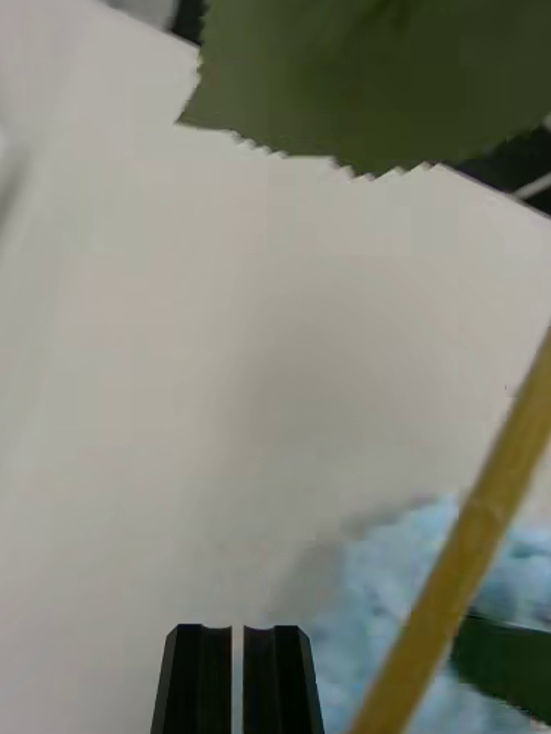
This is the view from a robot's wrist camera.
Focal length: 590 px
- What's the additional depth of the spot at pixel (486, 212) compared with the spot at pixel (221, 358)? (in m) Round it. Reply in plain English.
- Approximately 0.14 metres.
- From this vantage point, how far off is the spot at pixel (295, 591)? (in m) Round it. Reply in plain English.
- Looks like 0.36 metres.
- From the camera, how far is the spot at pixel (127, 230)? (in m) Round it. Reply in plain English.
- Around 0.38 metres.
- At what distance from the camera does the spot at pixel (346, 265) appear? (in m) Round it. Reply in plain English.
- Estimated at 0.44 metres.
